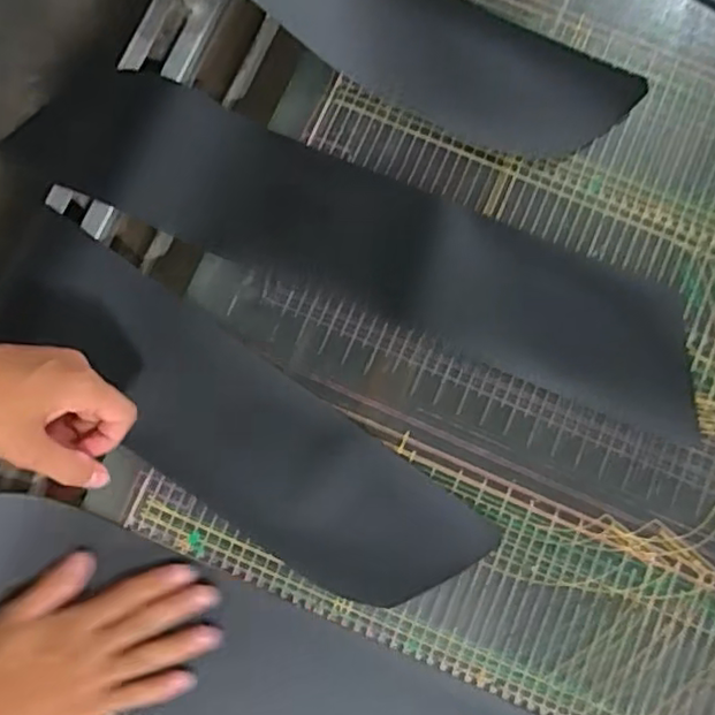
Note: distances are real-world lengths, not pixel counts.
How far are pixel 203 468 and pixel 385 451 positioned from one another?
14.1 centimetres

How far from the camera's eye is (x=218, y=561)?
21.35 inches

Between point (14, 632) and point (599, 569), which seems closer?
point (14, 632)

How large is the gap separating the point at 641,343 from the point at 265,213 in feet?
1.051

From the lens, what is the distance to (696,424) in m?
0.579

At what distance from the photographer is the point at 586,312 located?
58.7 cm

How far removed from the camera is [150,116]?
1.851 feet

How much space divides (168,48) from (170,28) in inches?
0.66

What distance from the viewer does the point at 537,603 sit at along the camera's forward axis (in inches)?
21.63

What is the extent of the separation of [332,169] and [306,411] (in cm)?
20.0

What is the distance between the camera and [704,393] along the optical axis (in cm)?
58.4

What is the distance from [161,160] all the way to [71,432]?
0.223 m

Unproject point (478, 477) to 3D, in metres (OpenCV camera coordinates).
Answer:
(0.093, 0.092, 0.562)

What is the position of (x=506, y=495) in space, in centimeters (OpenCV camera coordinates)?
(11.4, 10.6, 56.0)

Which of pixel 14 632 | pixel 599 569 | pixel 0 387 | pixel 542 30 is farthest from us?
pixel 542 30

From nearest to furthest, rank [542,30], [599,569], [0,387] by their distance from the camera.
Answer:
[0,387] < [599,569] < [542,30]

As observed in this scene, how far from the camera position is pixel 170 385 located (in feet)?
1.830

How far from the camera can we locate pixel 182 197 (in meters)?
0.566

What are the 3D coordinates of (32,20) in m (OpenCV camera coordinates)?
(-0.670, -0.696, 1.462)

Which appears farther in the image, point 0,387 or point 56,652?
point 56,652

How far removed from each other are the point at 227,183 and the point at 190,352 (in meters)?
0.139

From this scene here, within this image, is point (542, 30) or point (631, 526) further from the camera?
point (542, 30)

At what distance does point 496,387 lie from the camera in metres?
0.574
